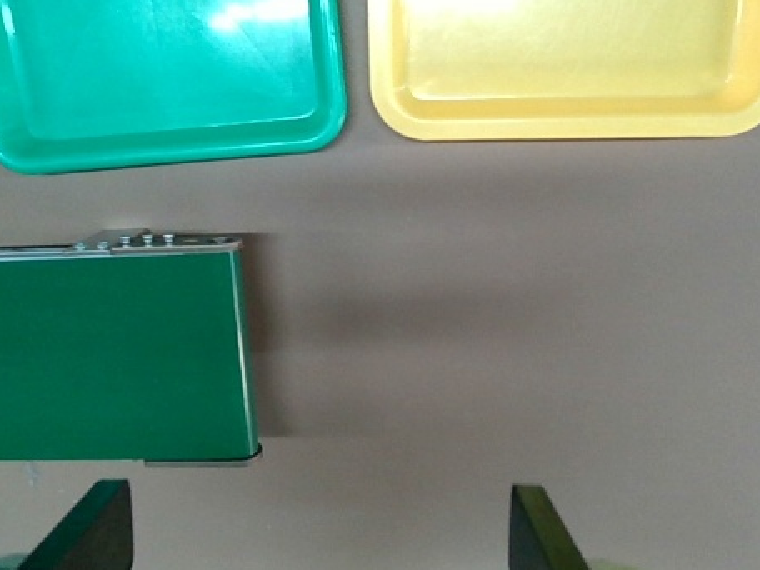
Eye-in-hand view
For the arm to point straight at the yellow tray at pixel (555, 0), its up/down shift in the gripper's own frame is 20 centimeters up.
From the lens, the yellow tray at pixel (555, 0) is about 42 centimeters away.
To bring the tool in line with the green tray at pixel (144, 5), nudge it left.
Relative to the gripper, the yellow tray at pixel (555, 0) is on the right.
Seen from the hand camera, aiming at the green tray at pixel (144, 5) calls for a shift up.
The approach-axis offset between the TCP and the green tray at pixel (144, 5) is 30 centimeters.
